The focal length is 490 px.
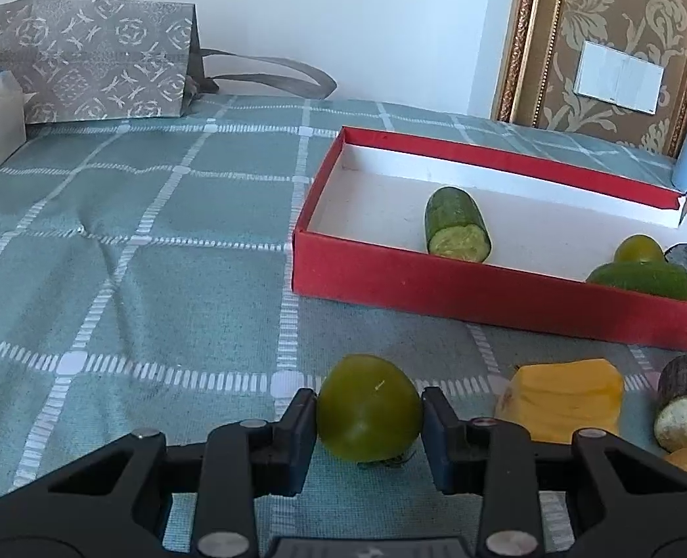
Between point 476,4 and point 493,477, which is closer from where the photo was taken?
point 493,477

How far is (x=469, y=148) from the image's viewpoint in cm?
36.7

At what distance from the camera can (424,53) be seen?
0.717 metres

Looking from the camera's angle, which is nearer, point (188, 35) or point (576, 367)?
point (576, 367)

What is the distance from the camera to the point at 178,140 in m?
0.406

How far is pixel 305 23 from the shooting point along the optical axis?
2.232 feet

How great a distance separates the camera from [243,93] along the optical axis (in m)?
0.601

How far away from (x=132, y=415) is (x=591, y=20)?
2.557 ft

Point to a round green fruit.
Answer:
[369, 407]

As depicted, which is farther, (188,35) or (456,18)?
(456,18)

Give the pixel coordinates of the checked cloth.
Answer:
(111, 293)

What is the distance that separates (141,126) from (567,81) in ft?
1.996

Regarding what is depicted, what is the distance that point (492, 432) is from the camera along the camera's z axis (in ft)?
0.317

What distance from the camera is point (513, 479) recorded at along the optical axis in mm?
75

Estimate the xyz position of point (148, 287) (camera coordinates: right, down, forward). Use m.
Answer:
(-0.095, 0.004, 0.225)

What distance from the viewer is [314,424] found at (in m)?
0.131

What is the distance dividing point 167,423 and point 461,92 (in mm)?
739

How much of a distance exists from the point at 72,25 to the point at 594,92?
2.389ft

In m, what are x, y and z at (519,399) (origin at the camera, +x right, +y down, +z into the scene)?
(0.062, 0.043, 0.162)
